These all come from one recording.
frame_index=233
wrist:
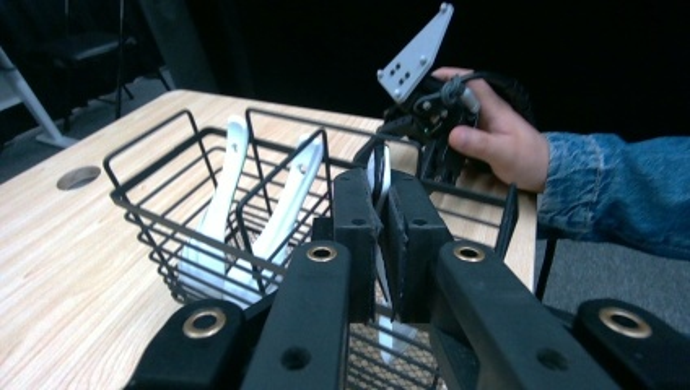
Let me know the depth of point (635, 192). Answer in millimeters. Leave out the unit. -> 303
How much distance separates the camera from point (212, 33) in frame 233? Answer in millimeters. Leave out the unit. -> 1375
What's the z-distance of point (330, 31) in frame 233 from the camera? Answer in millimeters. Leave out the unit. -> 1060
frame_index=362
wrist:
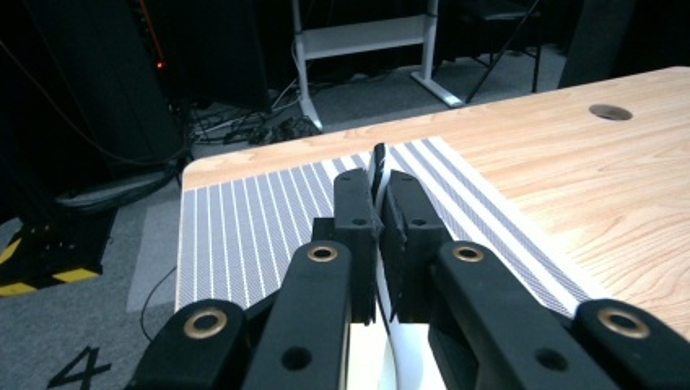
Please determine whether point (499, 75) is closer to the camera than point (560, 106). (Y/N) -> N
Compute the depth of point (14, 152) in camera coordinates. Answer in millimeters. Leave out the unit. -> 1031
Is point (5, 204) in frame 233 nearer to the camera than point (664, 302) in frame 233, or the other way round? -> point (5, 204) in frame 233
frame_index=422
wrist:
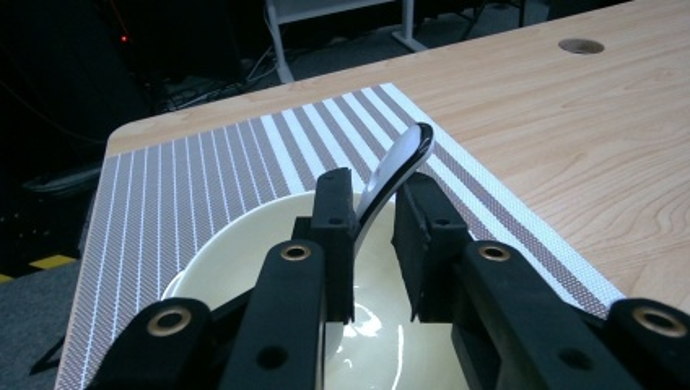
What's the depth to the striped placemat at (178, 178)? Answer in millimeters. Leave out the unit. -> 307
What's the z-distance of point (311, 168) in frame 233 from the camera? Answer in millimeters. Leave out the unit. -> 210
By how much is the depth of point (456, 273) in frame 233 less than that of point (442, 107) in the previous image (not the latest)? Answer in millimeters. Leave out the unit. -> 1811
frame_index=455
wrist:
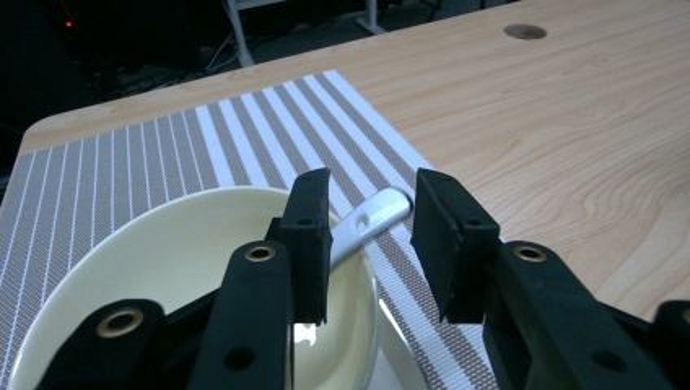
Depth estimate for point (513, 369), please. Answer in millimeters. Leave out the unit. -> 68
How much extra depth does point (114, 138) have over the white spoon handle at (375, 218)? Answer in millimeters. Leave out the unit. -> 185
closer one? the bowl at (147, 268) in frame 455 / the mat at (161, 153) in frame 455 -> bowl
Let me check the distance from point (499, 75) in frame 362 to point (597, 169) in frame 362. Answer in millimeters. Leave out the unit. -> 2012
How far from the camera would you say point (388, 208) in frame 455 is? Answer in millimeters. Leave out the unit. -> 134
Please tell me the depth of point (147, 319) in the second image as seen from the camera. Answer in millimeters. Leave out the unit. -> 1001
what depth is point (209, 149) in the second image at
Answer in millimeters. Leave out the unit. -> 1718
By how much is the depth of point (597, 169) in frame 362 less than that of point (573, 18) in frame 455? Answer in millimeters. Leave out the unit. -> 76
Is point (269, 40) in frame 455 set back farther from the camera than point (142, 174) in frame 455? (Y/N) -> Y
